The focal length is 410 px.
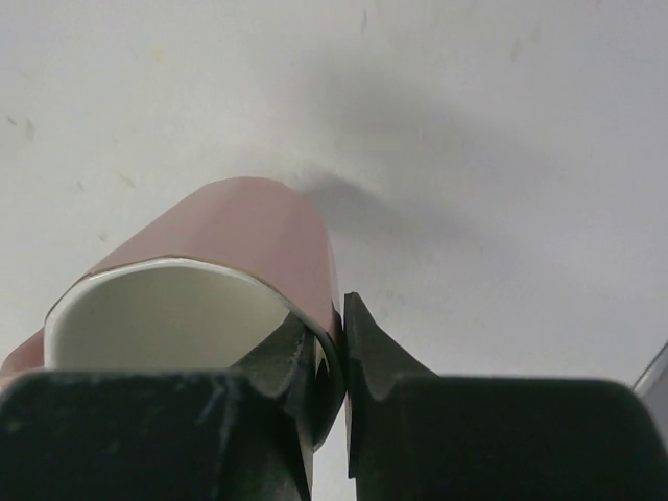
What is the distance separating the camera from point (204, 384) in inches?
1.33

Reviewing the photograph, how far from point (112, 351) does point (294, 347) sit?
0.07 metres

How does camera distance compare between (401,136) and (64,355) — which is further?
(401,136)

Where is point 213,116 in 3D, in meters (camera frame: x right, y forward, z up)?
(-0.088, 0.291, 0.099)

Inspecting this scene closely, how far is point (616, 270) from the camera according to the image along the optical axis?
0.28 meters

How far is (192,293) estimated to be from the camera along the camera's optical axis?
6.17 inches

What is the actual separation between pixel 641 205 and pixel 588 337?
0.10 m

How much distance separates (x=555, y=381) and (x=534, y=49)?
0.953 ft

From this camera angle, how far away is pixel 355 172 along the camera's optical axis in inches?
11.26

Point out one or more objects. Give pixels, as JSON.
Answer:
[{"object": "pink cup", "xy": [235, 235]}]

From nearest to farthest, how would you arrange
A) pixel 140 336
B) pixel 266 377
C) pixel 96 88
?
pixel 266 377 < pixel 140 336 < pixel 96 88

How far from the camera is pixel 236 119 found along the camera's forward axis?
0.949 ft

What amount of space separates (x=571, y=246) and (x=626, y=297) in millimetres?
53

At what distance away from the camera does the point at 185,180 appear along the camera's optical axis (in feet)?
0.99

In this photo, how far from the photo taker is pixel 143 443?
3.1 cm

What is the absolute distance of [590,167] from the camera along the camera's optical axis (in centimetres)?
26.9

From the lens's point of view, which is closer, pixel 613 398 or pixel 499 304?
pixel 613 398

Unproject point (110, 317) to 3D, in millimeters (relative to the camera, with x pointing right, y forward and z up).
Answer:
(-72, 129, -21)
